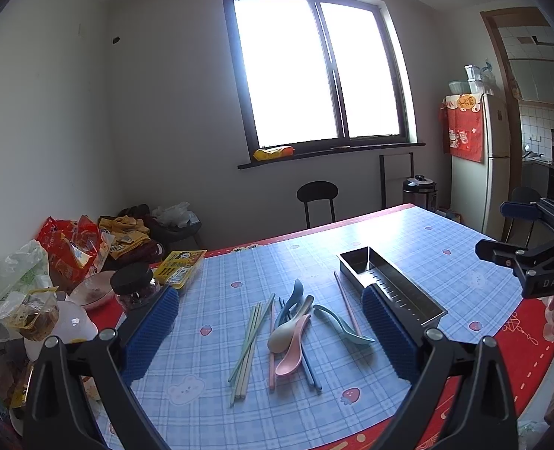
From this vantage point, how far off is the spot at pixel [172, 132] (meters)?
Answer: 1.20 m
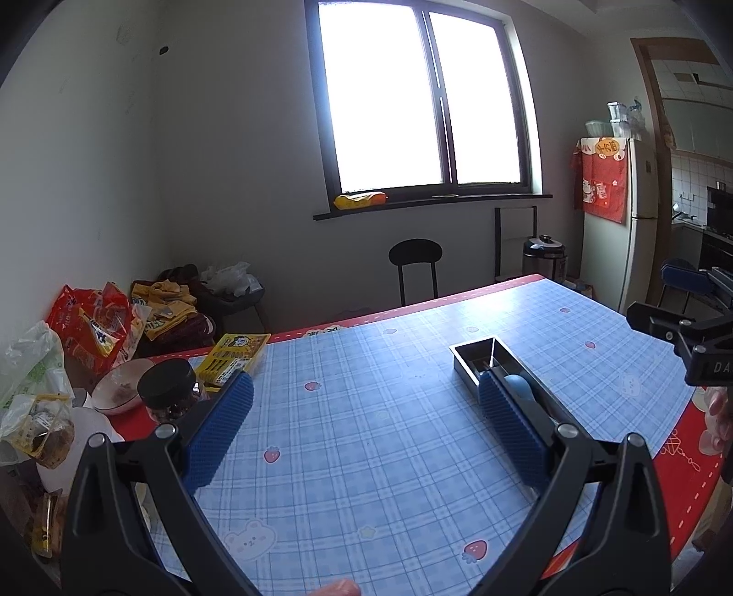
From this vantage point, how far off is the spot at pixel [562, 154] (meters)?
Answer: 1.46 m
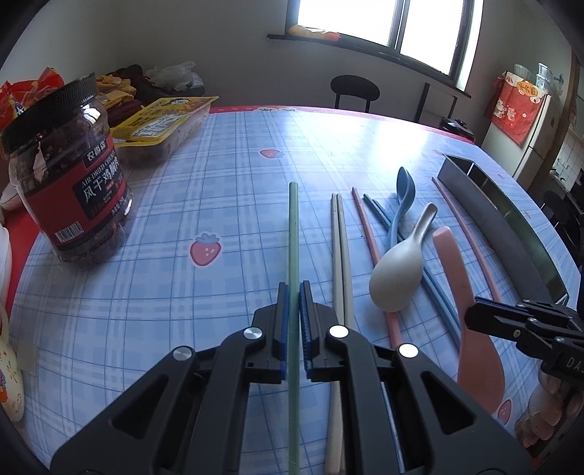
From this vantage point, how far off is the spot at pixel [328, 266] (meters)?
Answer: 0.16 m
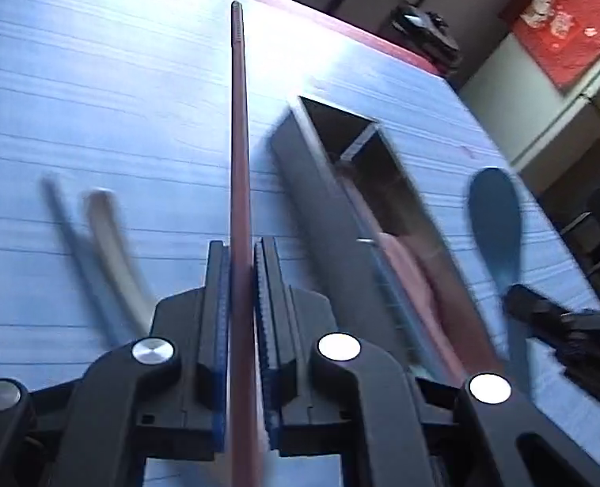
From this vantage point, how far off is the spot at pixel [410, 423] (meters)?
Answer: 0.07 m
